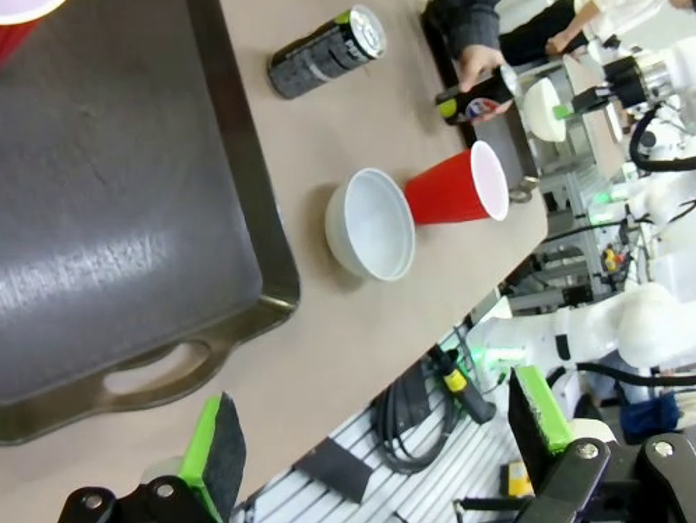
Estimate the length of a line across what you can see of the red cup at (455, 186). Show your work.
Physical size ≈ 7.4 cm
Edge pixels: (446, 160), (467, 220)
Size in the image = √((467 - 446)² + (220 - 160)²) = 64 px
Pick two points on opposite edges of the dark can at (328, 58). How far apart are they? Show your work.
Physical size ≈ 4.7 cm
Edge pixels: (313, 31), (339, 76)
Size in the image = √((339 - 313)² + (76 - 31)²) = 52 px
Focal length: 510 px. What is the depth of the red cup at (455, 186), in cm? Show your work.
Distance = focal length · physical size / size in the image = 510 · 7.4 / 64 = 59.0 cm
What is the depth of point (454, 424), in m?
0.883
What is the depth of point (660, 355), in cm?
74.0
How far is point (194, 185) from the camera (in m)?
0.395
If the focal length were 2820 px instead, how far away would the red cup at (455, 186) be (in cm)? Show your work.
Distance = focal length · physical size / size in the image = 2820 · 7.4 / 64 = 326.1 cm
